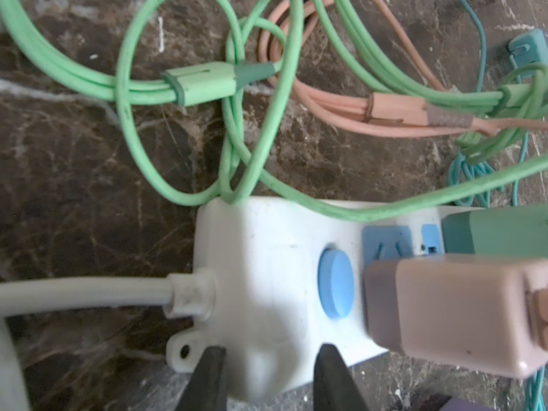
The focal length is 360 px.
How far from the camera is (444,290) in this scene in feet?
0.347

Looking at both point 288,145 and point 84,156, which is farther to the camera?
point 288,145

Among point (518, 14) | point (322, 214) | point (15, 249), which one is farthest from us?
point (518, 14)

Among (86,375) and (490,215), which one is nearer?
(86,375)

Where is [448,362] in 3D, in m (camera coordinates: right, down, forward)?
(0.049, 0.040, 0.108)

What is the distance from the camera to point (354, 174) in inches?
7.12

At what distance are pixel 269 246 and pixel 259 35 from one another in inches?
3.60

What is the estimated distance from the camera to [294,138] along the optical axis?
157mm

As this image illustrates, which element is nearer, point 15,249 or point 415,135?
point 15,249

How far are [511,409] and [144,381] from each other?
0.864 ft

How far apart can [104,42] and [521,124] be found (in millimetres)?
158

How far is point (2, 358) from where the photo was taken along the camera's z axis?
0.269ft

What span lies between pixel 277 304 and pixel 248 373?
17 mm

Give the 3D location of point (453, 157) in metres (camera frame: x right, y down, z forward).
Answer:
(0.128, -0.033, 0.256)

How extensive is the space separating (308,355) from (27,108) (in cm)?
10.0

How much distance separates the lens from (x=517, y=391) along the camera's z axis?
10.82 inches

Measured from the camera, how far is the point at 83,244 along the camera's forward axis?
100 mm

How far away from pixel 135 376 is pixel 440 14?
11.99 inches

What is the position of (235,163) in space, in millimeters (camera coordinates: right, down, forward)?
(-13, -14, 123)

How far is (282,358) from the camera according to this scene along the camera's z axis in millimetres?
103

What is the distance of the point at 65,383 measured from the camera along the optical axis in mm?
96

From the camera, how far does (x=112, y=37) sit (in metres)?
0.109

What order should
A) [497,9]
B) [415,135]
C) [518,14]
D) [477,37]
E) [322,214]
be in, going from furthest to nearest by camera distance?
[518,14] > [497,9] > [477,37] > [415,135] > [322,214]
